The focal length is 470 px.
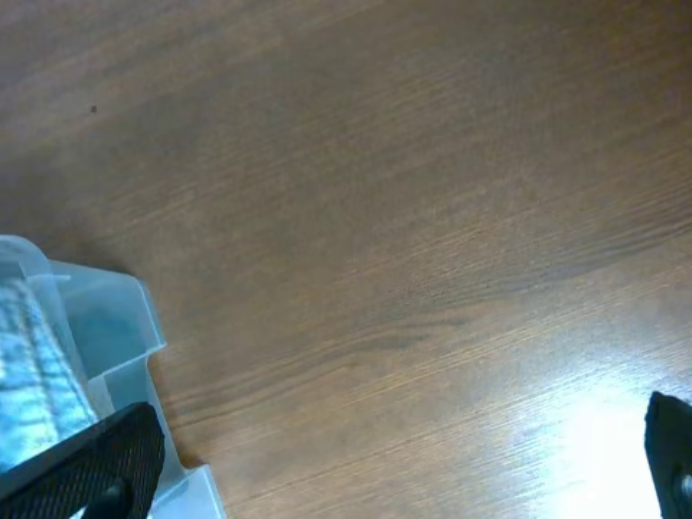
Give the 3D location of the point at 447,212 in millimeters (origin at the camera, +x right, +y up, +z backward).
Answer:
(84, 38, -378)

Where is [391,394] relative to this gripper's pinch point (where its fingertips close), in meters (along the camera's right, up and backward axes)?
(0.030, -0.075, -0.283)

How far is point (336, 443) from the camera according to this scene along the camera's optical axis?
0.381 meters

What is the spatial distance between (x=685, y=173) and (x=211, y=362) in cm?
41.8

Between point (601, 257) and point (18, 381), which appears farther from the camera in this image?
point (601, 257)

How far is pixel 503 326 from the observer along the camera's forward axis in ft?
1.209

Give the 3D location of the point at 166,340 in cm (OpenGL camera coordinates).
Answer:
(-14.8, -6.8, -40.2)

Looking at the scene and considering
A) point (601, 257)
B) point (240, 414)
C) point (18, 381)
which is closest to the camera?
point (18, 381)

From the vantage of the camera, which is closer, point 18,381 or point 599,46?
point 18,381

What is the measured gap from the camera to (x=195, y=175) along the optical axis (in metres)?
0.406

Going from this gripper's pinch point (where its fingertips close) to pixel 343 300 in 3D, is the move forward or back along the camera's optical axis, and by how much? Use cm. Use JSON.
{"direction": "forward", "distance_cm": 29.1}

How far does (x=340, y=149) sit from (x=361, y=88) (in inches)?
2.13

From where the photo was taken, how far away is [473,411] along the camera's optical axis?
14.52 inches

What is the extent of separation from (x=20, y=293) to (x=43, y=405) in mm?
71

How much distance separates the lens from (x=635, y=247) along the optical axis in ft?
1.176

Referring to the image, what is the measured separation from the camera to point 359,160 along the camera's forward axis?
389 millimetres

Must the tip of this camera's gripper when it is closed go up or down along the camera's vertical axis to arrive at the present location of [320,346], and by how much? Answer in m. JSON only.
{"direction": "down", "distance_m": 0.037}

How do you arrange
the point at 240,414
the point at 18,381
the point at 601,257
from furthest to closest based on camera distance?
the point at 240,414 → the point at 601,257 → the point at 18,381

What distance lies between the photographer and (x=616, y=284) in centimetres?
35.9

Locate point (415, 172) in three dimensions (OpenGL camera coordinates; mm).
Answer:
(58, 72, -383)

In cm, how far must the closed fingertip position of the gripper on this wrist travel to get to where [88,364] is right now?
24.1

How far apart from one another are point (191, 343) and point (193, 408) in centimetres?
5.3

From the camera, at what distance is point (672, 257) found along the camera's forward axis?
1.162 ft

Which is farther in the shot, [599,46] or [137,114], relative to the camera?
[137,114]

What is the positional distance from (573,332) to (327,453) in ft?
0.724

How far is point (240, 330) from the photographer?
395mm

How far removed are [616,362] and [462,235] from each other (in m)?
0.159
